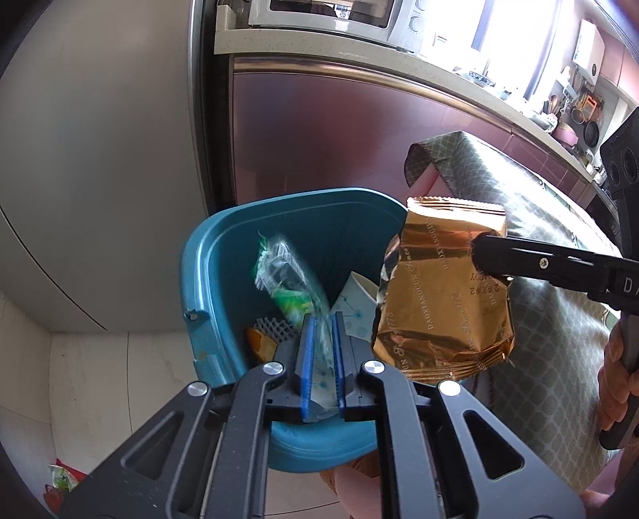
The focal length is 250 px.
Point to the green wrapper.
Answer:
[288, 280]

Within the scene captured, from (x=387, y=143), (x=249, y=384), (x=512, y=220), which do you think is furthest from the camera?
(x=387, y=143)

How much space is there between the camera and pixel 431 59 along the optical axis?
56.2cm

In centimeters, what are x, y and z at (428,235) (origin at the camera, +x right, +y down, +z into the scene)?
(5.7, -1.2, 12.4)

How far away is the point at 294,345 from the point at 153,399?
2.712 ft

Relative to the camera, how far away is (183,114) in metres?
0.239

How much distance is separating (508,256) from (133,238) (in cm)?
52.2

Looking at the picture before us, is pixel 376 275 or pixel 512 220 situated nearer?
pixel 512 220

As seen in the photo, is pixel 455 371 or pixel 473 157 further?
pixel 473 157

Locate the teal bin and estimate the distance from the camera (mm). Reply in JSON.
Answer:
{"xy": [208, 280], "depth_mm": 151}

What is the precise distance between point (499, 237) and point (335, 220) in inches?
6.14

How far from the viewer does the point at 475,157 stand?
24.3cm

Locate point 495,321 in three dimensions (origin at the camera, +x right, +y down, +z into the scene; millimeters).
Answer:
(88, 33, 99)

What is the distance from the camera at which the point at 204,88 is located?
270mm

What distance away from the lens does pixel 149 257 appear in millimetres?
412

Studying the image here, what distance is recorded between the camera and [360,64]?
313mm

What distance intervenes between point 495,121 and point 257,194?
0.624 metres

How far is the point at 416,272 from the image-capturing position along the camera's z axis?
0.125 meters

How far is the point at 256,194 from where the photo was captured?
496 mm
